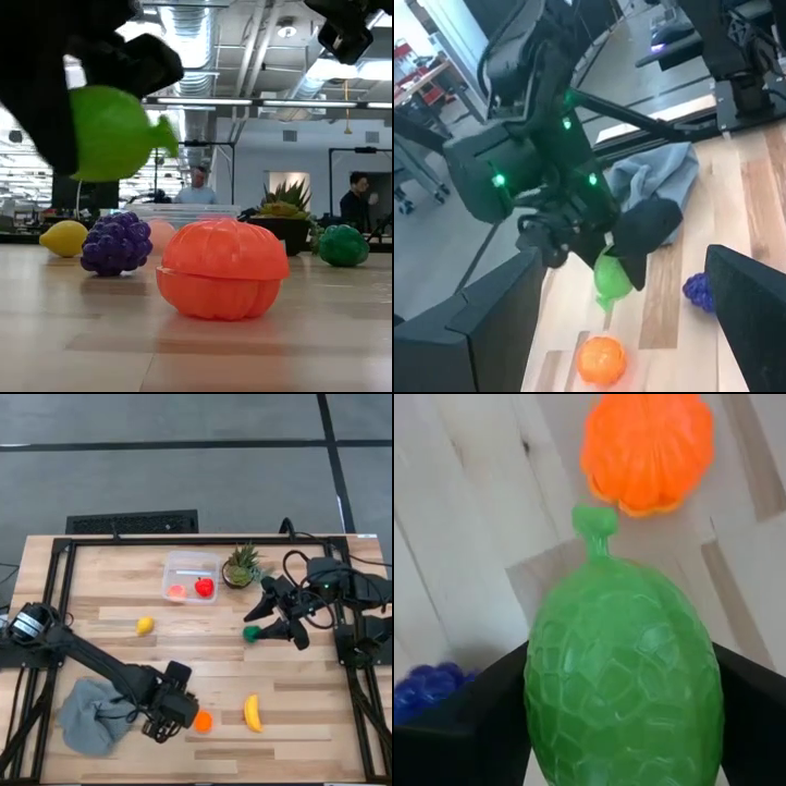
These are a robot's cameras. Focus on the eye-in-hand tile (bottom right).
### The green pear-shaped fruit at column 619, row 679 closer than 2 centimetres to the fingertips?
No

